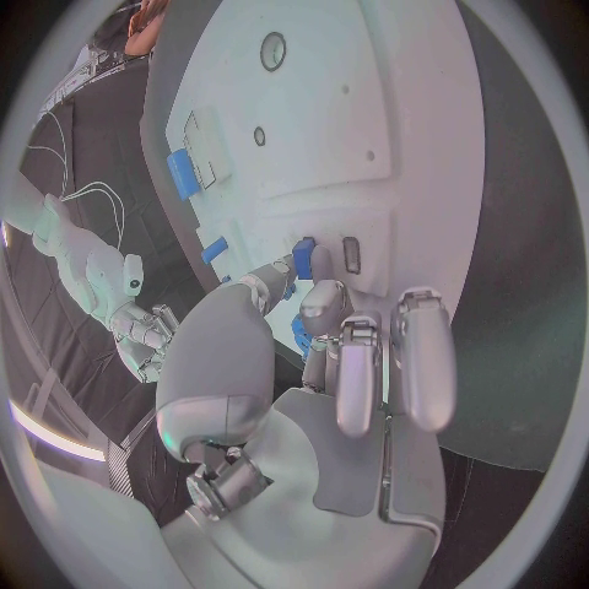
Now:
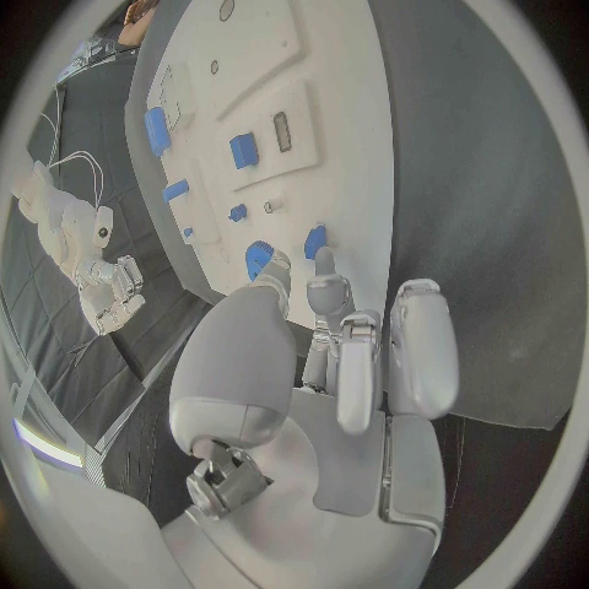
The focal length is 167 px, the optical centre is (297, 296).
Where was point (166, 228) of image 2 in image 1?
[194, 252]
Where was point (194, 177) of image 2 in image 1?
[233, 236]
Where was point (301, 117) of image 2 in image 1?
[376, 255]
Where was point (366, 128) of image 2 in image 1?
[437, 283]
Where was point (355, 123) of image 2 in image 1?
[428, 275]
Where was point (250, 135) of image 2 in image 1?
[311, 240]
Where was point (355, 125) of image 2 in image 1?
[427, 277]
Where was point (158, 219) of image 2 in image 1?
[185, 240]
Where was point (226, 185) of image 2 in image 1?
[274, 261]
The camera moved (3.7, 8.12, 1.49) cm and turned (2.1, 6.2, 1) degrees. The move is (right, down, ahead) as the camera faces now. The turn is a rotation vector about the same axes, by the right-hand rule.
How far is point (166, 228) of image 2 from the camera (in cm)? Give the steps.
Match in image 1: (194, 252)
Lens distortion: too large to triangulate
Estimated depth ≈ 41.9 cm
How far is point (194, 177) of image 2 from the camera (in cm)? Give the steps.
Match in image 1: (233, 236)
Lens distortion: too large to triangulate
Estimated depth ≈ 18.4 cm
